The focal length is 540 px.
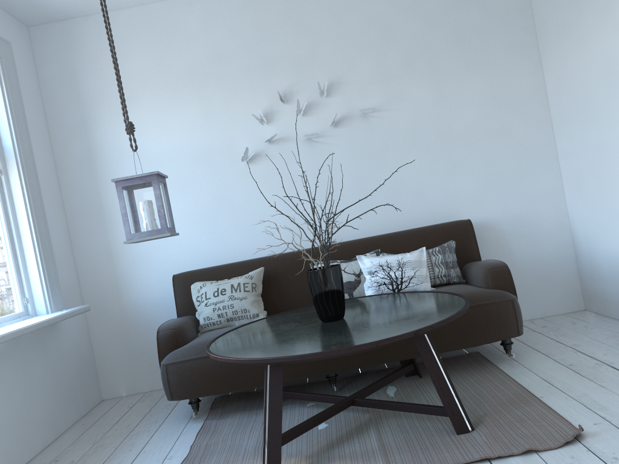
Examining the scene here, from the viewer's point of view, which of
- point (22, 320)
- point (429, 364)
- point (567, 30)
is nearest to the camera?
point (429, 364)

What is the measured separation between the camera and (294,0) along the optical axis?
12.9 feet

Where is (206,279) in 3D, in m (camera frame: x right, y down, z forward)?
(-0.72, 0.26, 3.73)

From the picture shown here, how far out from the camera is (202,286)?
142 inches

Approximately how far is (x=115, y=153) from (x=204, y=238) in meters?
0.90

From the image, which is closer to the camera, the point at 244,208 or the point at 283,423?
the point at 283,423

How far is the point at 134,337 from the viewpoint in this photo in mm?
3991

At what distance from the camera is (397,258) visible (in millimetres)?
3434

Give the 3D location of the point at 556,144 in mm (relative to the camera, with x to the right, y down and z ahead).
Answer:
(1814, -719, 3938)

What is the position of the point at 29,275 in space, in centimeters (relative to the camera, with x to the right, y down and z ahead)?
(-176, 21, 336)

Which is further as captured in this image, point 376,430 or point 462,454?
point 376,430

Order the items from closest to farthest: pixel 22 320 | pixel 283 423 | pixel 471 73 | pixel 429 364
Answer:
pixel 429 364 → pixel 283 423 → pixel 22 320 → pixel 471 73

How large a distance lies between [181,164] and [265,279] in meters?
1.08

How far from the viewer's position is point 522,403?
246cm

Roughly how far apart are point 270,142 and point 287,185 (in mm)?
339

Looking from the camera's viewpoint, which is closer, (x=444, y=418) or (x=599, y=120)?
(x=444, y=418)

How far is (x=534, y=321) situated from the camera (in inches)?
154

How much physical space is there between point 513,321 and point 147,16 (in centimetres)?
328

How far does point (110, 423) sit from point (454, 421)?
2.21m

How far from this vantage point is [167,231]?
2.61 m

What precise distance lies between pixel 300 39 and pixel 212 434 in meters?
2.77

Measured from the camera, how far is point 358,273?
11.4 feet

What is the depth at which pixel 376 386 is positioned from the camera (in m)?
2.82
